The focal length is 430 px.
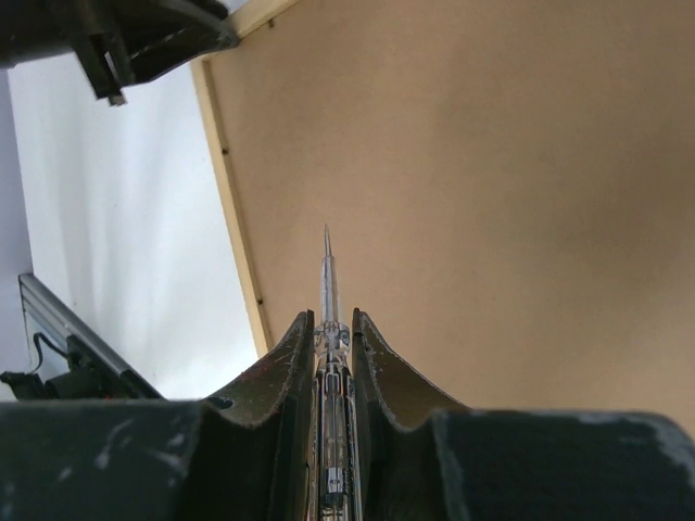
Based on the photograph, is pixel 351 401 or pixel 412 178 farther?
pixel 412 178

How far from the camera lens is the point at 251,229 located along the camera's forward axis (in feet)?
1.157

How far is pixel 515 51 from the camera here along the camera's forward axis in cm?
20.5

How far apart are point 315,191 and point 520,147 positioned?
14.1cm

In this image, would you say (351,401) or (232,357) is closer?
(351,401)

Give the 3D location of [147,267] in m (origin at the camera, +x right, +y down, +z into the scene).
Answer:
(-0.227, 0.004, 0.480)

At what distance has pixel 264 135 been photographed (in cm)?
31.9

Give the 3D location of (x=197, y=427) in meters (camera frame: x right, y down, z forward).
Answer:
(-0.012, 0.013, 0.035)

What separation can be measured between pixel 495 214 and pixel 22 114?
27.28 inches

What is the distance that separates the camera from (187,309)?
0.447 metres

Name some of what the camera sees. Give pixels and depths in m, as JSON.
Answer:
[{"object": "board", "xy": [489, 195], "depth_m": 0.226}]

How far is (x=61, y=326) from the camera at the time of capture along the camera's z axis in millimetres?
692

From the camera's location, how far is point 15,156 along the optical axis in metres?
0.708

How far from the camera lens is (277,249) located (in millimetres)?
339

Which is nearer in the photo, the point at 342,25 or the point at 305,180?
the point at 342,25

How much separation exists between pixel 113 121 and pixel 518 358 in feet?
1.511

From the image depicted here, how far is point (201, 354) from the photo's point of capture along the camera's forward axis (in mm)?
451

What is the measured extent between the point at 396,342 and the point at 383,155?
0.406ft
